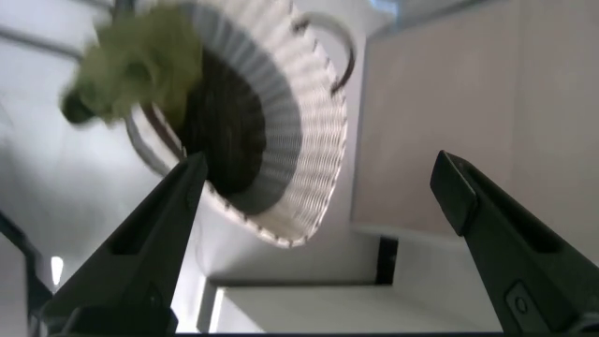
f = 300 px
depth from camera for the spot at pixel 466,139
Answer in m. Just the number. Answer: 0.948
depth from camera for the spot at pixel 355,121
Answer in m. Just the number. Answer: 1.273
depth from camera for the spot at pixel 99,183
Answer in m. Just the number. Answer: 0.753
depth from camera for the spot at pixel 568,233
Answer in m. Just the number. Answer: 0.744
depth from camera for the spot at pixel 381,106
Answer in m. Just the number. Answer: 1.207
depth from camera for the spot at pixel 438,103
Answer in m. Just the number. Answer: 1.027
